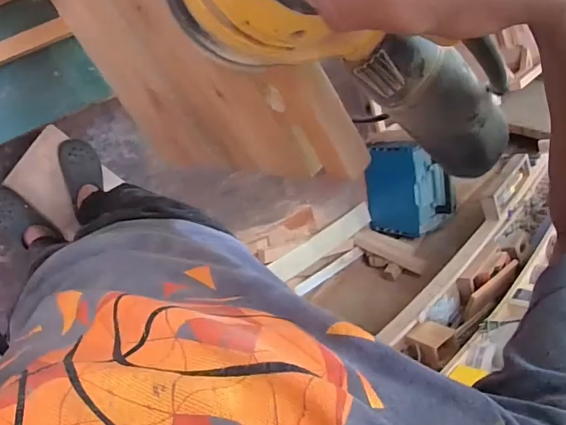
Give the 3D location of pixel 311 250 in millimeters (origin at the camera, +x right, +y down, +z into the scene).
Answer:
(127, 166, 2053)

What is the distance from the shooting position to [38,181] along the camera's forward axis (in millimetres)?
1172

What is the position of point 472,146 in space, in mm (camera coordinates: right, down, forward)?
(131, -38, 303)

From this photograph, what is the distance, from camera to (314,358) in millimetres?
251

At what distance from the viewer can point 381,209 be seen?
212.0 centimetres

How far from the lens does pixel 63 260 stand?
499 mm

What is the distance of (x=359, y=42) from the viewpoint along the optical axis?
0.859 ft

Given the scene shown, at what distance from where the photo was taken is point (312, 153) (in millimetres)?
366

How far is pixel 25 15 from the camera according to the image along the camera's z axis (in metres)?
0.53

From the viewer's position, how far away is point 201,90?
0.41 m

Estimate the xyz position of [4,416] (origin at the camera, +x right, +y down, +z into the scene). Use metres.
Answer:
(-0.142, 0.123, 0.212)

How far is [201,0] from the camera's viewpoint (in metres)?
0.23
